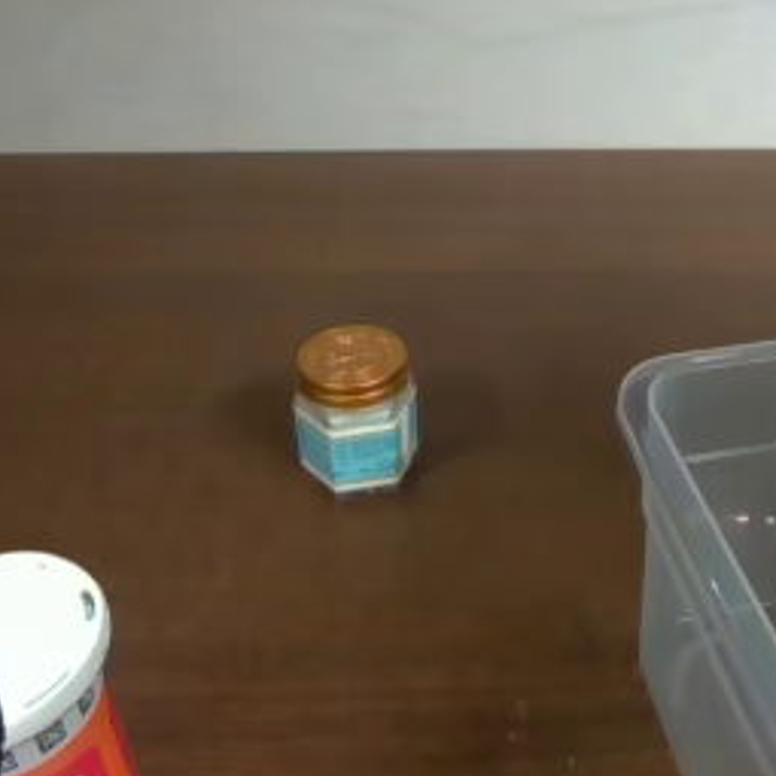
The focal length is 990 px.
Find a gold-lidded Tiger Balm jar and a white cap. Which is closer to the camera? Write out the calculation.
Gold-lidded Tiger Balm jar: at (354, 403), depth ≈ 34.0 cm
White cap: at (25, 594), depth ≈ 16.3 cm
Depths: 16.3 < 34.0
Answer: white cap
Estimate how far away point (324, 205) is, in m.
0.556
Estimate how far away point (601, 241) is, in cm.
52.1
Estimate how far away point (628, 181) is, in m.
0.582
